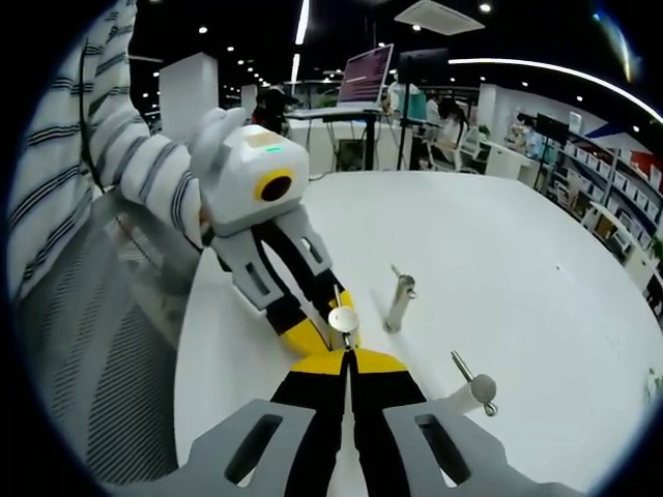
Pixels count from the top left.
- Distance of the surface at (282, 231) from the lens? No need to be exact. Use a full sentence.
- The range from the camera to the surface at (282, 231) is 7 inches.
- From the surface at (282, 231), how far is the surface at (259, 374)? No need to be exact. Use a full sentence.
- The straight-line distance between the surface at (282, 231) and the surface at (259, 374) is 5 inches.
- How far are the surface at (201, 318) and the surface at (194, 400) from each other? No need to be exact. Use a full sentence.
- The direct distance between the surface at (201, 318) and the surface at (194, 400) works out to 4 inches.
